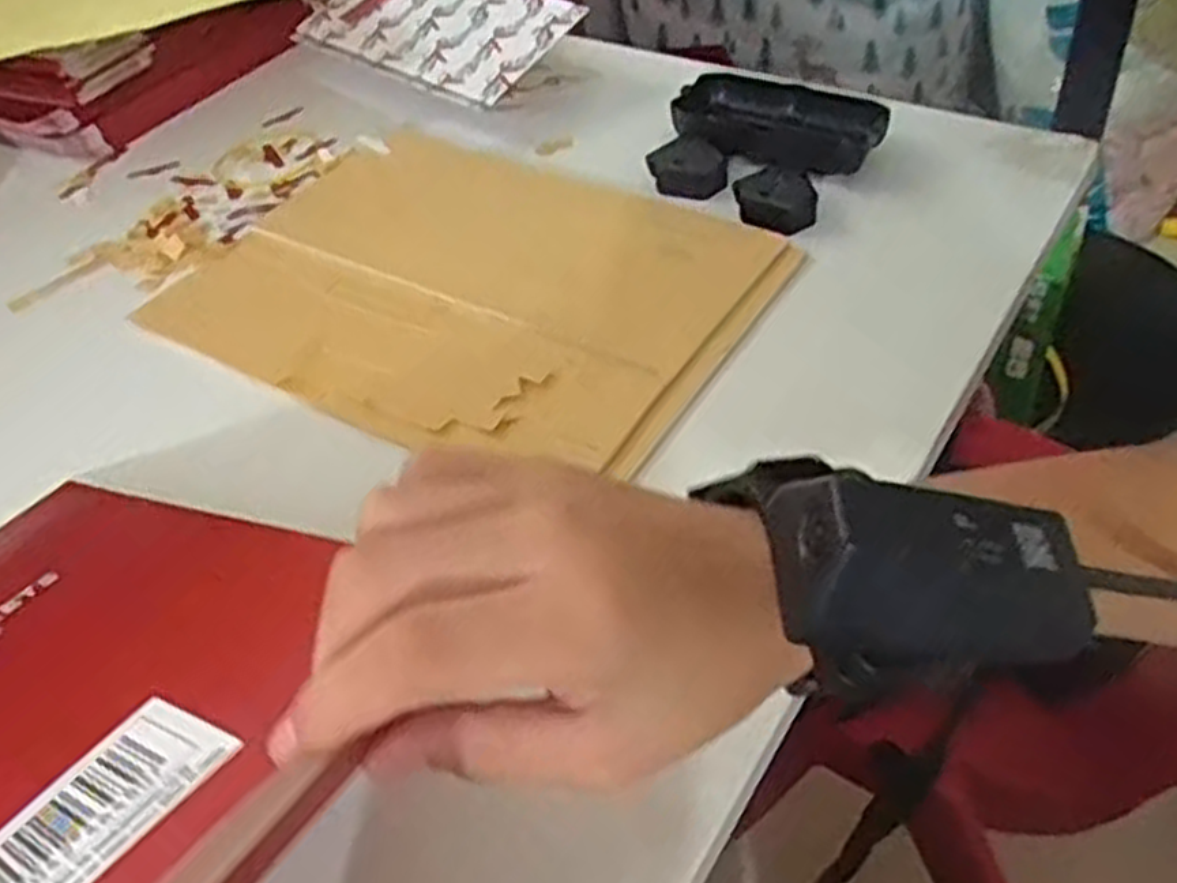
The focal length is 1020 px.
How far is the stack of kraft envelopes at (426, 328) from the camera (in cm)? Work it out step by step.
Opposite edges: (133, 319), (800, 251)
Actual size ~ 31.7 cm
Size in the image = sqrt((800 - 133)**2 + (319 - 251)**2) = 670 px
Depth = focal length * actual size / size in the image = 1020 * 31.7 / 670 = 48.3 cm
